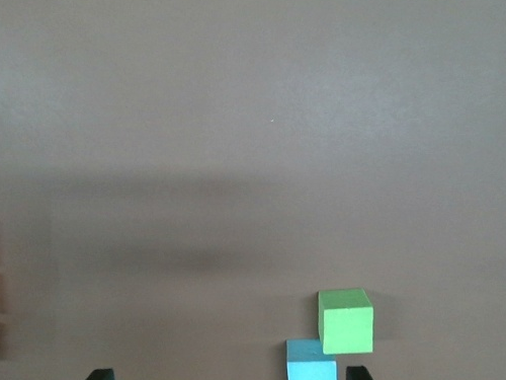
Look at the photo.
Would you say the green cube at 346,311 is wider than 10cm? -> No.
